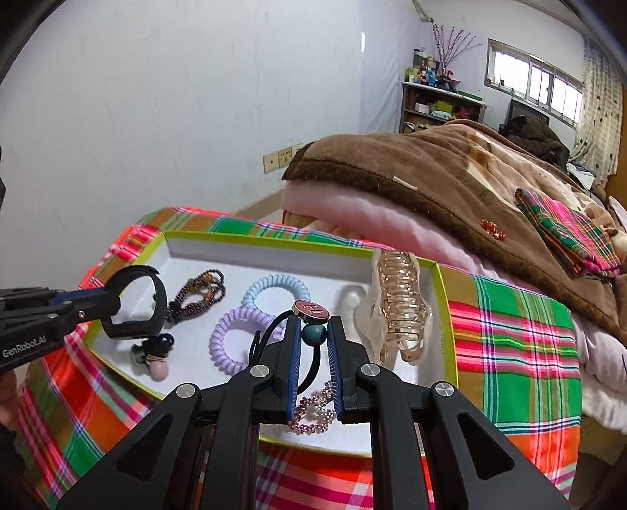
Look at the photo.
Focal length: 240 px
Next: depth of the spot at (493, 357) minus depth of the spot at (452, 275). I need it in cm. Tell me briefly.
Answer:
Something like -6.4 cm.
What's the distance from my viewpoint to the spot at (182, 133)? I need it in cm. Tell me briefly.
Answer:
It's 67.4 cm away.
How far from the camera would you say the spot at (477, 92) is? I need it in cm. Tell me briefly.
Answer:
Roughly 139.2 cm from the viewpoint.
